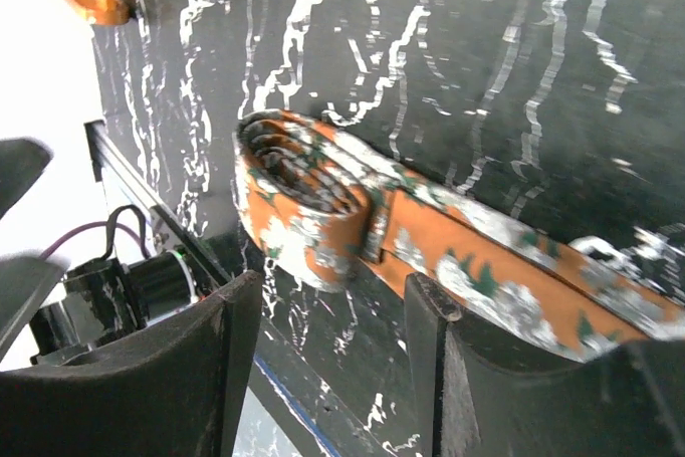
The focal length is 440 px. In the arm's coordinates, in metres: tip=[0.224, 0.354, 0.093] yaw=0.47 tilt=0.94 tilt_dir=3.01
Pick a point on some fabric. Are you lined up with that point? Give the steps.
Fabric: pixel (335, 206)
Spot straight below the gripper: (441, 231)
Gap right in the image ≈ -0.051 m
Gap up in the image ≈ 0.002 m
Image right, in the arm's axes = (cos(yaw), sin(yaw)) = (cos(0.47), sin(0.47)) = (0.892, 0.453)
Image up, in the arm's axes = (-sin(yaw), cos(yaw)) = (-0.453, 0.892)
Move = gap right × image right + gap up × image up = -0.051 × (0.892, 0.453) + 0.002 × (-0.453, 0.892) = (-0.046, -0.021) m
Target = tip + move = (0.224, 0.354) + (-0.046, -0.021) = (0.178, 0.333) m
Length of the move = √((-0.046)² + (-0.021)²) = 0.051 m
Lined up (within 0.02 m)? 0.051 ≥ 0.02, so no
